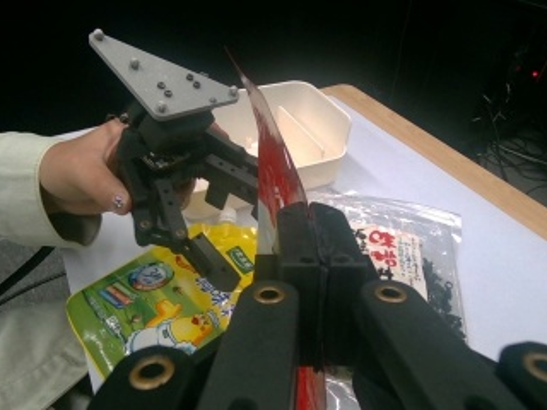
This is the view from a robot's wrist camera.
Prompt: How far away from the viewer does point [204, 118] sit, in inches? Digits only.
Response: 10.1

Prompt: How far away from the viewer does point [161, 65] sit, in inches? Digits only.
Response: 9.2

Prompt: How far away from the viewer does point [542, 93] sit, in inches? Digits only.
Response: 70.8

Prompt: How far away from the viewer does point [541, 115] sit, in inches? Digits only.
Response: 71.4

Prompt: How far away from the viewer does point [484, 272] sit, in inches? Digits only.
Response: 16.0

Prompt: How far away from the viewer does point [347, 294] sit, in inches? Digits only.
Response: 3.1

